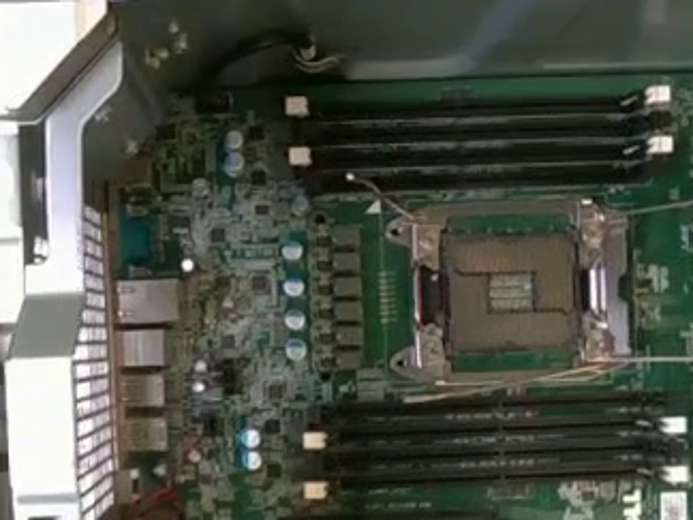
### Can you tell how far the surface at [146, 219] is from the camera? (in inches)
around 13.9 in

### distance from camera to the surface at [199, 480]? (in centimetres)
around 34.6 cm

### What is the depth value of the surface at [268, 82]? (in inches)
around 14.0 in

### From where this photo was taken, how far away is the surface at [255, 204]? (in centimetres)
around 35.9 cm

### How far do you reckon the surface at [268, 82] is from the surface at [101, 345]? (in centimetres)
around 13.1 cm

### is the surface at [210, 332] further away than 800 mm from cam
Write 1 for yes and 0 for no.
0

